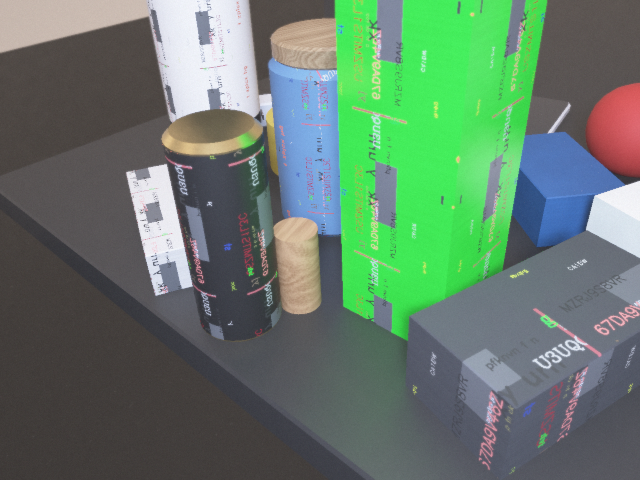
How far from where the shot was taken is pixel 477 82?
258 mm

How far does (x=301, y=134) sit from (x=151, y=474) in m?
1.191

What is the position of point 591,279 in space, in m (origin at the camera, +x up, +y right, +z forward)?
(-0.021, 0.146, 0.316)

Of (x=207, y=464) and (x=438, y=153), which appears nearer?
(x=438, y=153)

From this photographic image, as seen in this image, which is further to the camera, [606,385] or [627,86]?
[627,86]

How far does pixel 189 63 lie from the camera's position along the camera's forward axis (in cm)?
50.2

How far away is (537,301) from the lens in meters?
0.303

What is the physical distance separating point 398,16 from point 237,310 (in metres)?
0.184

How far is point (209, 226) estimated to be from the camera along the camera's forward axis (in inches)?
12.22

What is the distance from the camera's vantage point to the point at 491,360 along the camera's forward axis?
27.0 centimetres

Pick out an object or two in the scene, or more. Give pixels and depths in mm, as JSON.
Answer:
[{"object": "cylinder", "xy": [298, 264], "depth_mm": 359}, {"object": "can", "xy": [225, 220], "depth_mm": 308}]

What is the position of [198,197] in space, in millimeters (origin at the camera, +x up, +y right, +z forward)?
(22, -62, 301)

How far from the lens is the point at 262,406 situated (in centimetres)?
33.3

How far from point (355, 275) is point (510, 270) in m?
0.092

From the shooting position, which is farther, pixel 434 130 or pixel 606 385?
pixel 606 385

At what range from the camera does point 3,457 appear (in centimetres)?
140.9

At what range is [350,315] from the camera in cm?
37.9

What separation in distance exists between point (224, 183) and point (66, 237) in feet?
0.769
